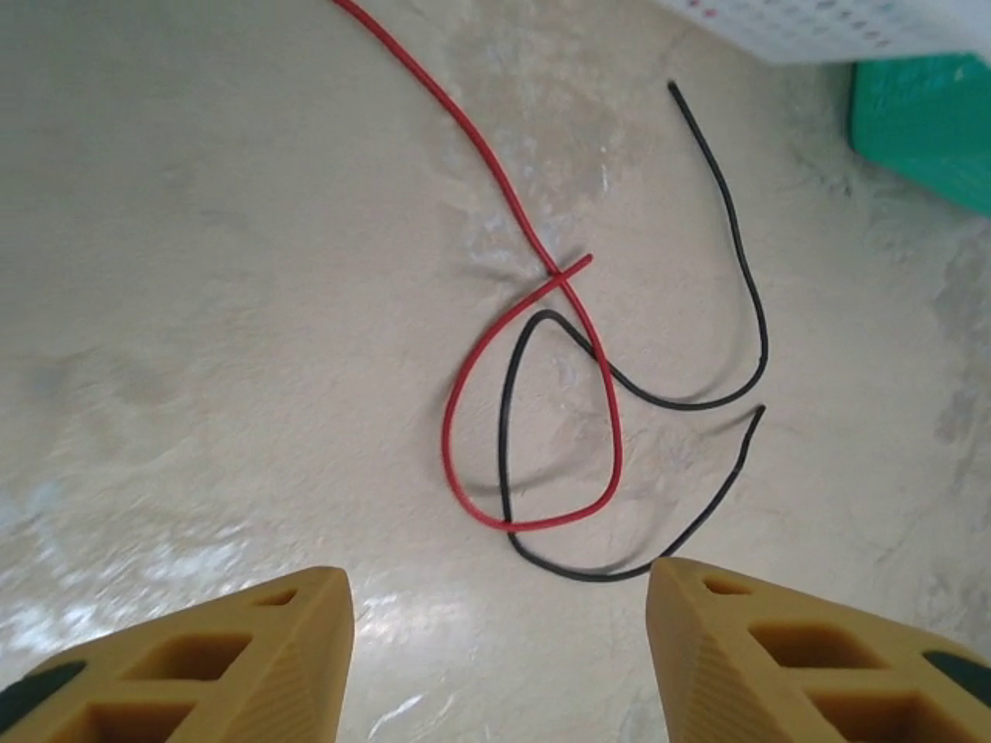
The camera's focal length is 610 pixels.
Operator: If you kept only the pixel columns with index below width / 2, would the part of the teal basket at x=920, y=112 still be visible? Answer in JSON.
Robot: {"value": "no"}
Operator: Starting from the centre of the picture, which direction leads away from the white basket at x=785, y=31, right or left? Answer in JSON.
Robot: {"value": "left"}
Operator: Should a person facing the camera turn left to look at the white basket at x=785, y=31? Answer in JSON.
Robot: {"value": "yes"}
